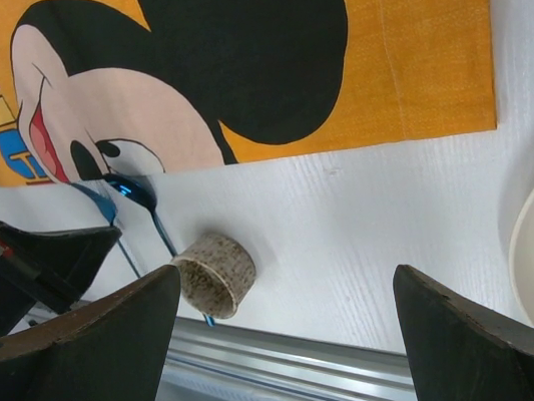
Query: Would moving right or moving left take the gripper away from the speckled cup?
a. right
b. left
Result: a. right
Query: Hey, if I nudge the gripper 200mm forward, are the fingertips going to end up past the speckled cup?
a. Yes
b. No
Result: a. Yes
